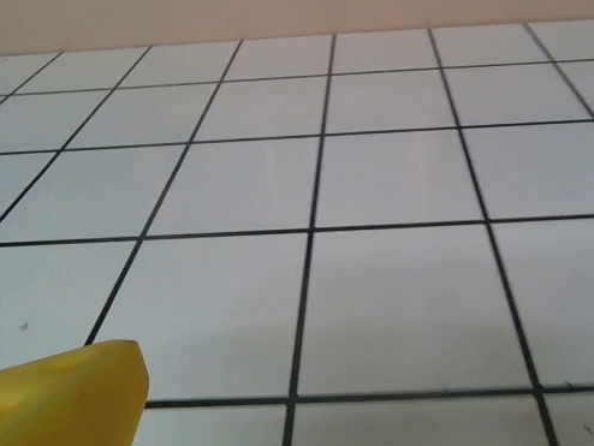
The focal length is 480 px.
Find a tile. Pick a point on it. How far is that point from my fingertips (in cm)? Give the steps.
Where the fingertips would meet: pixel (374, 361), depth: about 9.3 cm
Tile: pixel (235, 286), depth: about 24.2 cm
Forward = object depth - fingertip depth = 24.2 - 9.3 = 14.9 cm
Right of the fingertips: about -6.8 cm
Down from the fingertips: about 1.7 cm
Distance = sqrt(forward^2 + right^2 + down^2) = sqrt(14.9^2 + (-6.8)^2 + 1.7^2) = 16.5 cm
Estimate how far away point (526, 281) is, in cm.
23.4
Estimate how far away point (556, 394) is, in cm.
18.8
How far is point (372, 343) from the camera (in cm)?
21.2
